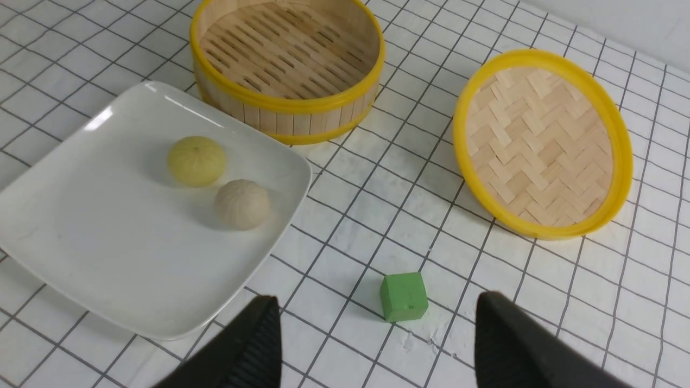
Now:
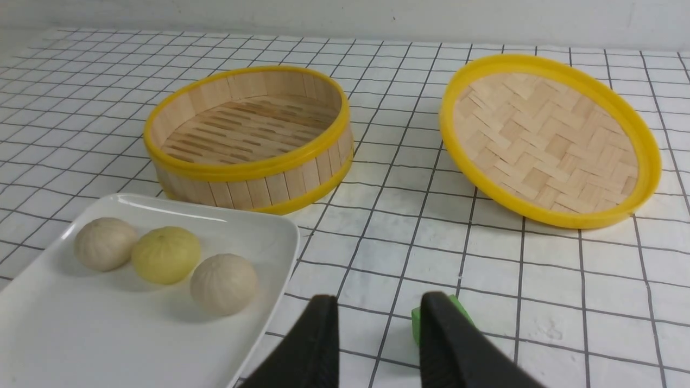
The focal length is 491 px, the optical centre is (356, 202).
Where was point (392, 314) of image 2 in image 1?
[368, 266]
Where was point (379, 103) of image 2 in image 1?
[412, 46]
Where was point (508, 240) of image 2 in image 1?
[477, 227]
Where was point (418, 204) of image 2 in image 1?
[417, 170]
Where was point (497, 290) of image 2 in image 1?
[454, 269]
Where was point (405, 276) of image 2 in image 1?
[387, 236]
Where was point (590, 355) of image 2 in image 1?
hidden
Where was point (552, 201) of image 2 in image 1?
[523, 207]
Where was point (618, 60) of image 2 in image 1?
[642, 69]
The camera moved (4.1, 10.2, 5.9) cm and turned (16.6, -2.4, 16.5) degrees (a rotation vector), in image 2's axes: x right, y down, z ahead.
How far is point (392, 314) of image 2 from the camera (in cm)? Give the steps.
In image 1: (368, 266)
Lens distortion: small
With the camera's turn undone = (368, 266) rotated by (-16.6, 2.4, -16.5) degrees = (431, 409)
Disparity in y = 409 - 314 = 95 px
Pixels from centre = 409 - 202 = 207 px
Depth = (focal length * move down - pixels from centre * move ahead) / disparity = (491 * 10.2 - 207 * 5.9) / 95 = (5008.2 - 1221.3) / 95 = 3786.9 / 95 = 39.9 cm
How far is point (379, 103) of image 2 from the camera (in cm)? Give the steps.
In image 1: (412, 46)
Lens distortion: small
With the camera's turn undone = (412, 46) rotated by (-16.6, 2.4, -16.5) degrees = (405, 179)
Disparity in y = 179 - 103 = 76 px
Pixels from centre = 179 - 202 = -23 px
Depth = (focal length * move down - pixels from centre * move ahead) / disparity = (491 * 10.2 - (-23) * 5.9) / 76 = (5008.2 - (-135.7)) / 76 = 5143.9 / 76 = 67.7 cm
